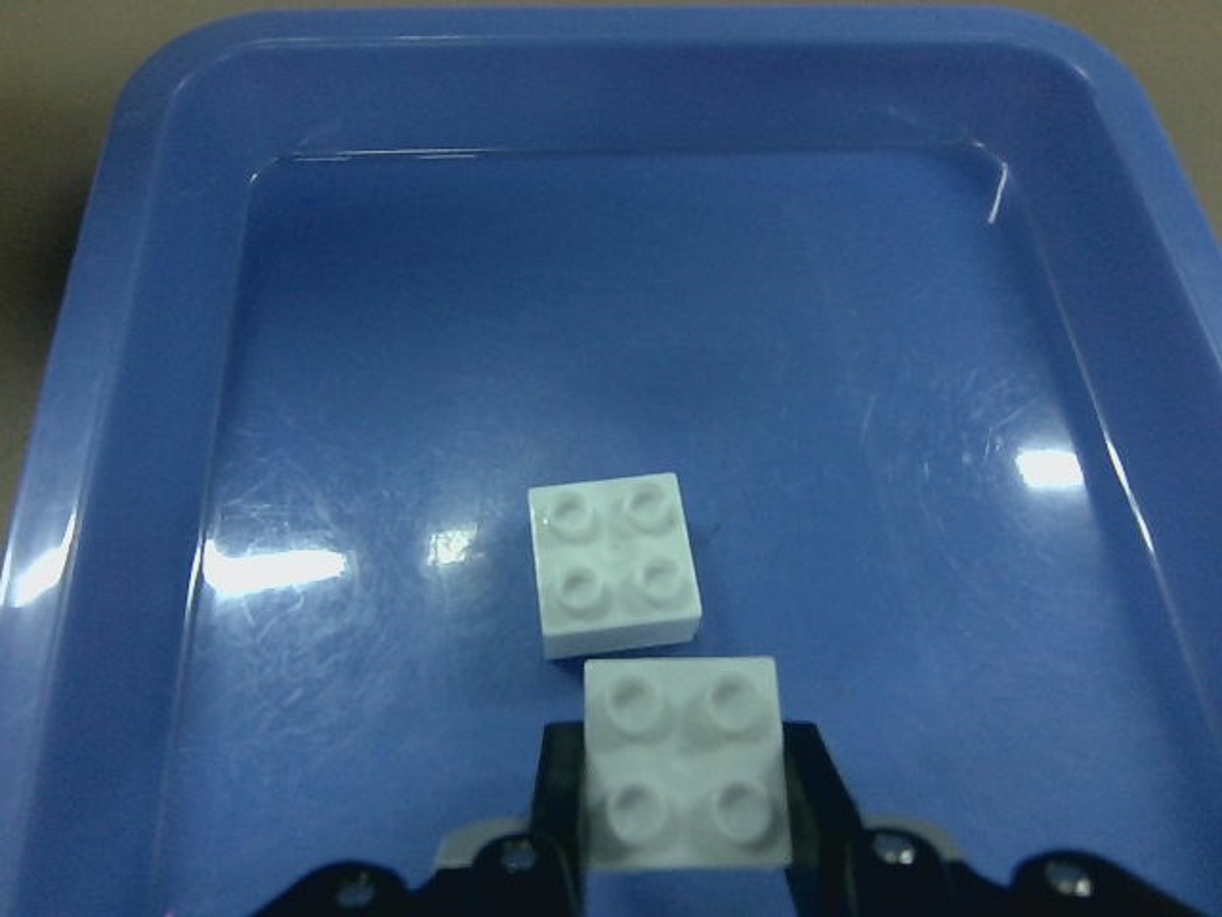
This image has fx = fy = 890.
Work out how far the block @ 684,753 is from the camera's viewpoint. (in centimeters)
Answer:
Roughly 14.3 cm.
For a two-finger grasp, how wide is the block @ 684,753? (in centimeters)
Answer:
Roughly 3.1 cm.
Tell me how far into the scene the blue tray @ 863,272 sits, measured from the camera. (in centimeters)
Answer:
Roughly 24.1 cm.
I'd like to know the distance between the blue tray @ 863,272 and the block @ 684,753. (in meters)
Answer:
Roughly 0.149 m.
